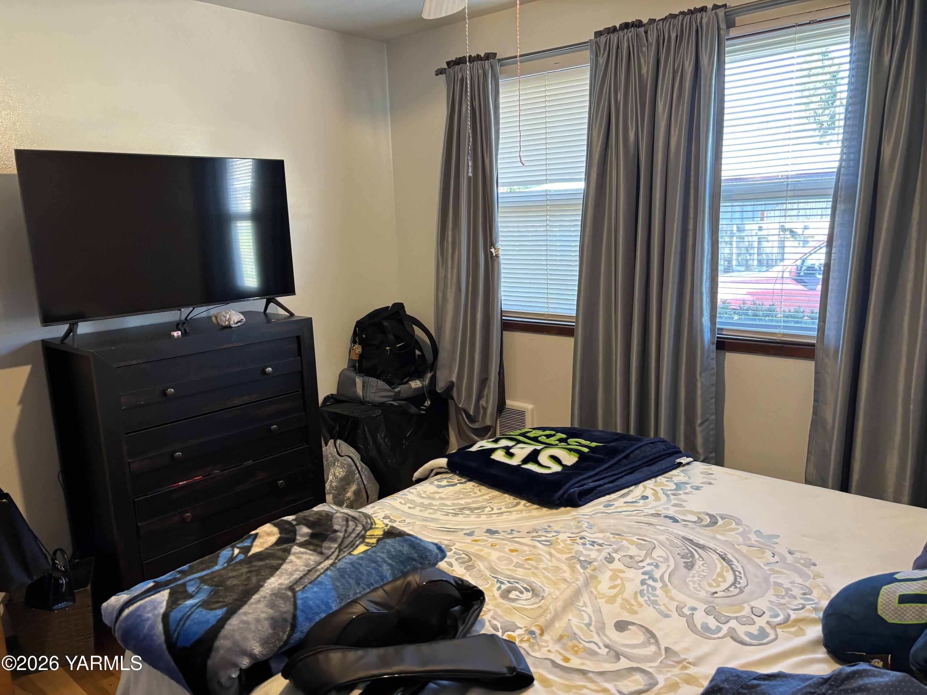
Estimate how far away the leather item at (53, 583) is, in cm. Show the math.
Edges: (56, 548), (56, 610)
Actual span ≈ 20.5 cm
Span in the image = 610 - 548 = 62 px
Focal length ≈ 700 px
Distance = focal length * actual span / span in the image = 700 * 20.5 / 62 = 231.5 cm
